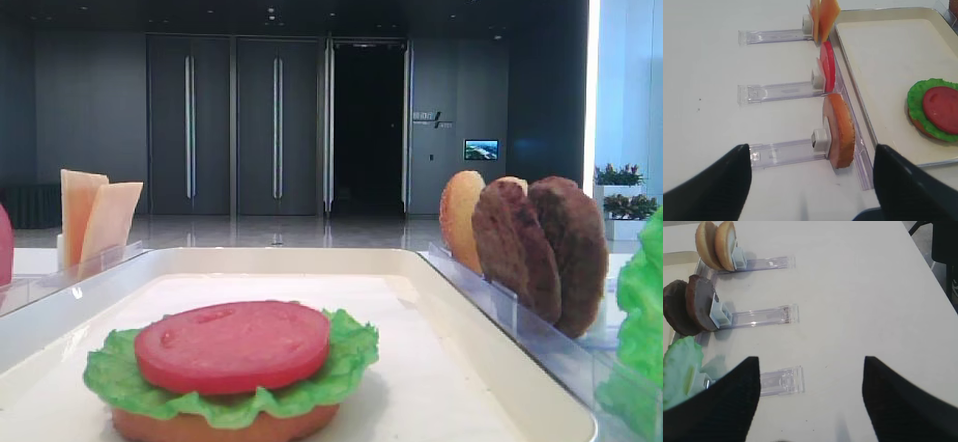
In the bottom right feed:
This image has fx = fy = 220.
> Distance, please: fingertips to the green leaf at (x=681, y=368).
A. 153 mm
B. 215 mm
B. 215 mm
